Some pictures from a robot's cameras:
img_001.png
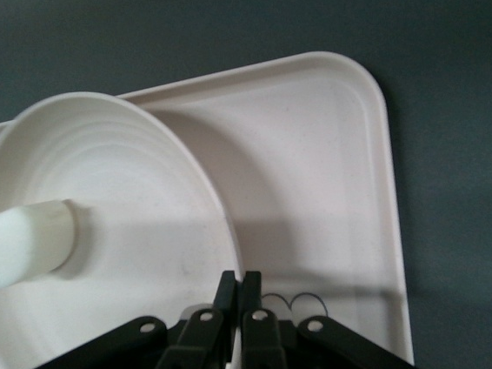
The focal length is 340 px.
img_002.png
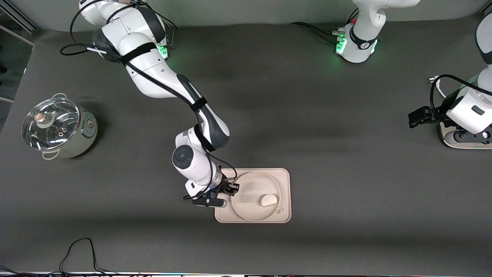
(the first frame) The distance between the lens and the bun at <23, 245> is 7.3 in.
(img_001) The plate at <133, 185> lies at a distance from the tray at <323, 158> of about 4.4 in.
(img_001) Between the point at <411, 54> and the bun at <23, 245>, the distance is 8.8 in.
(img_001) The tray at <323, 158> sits 6.6 in from the camera.
